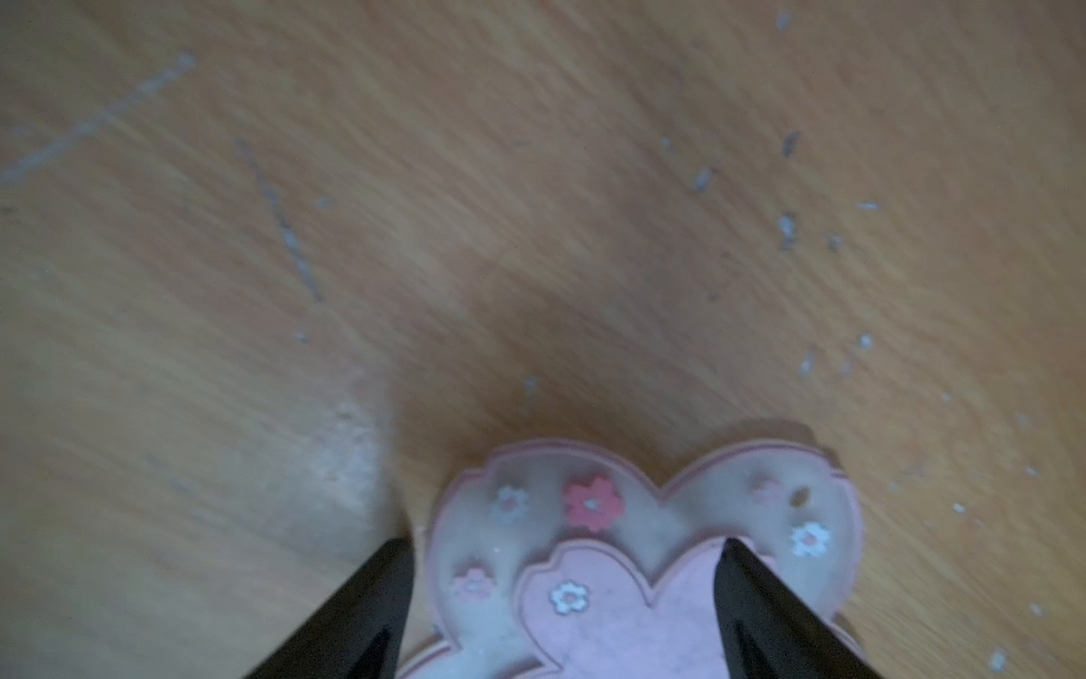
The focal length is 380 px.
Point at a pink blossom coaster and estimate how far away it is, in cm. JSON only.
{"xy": [570, 557], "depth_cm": 10.6}
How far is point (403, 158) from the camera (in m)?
0.087
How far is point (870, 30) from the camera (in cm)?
9.4
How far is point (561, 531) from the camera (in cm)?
10.5
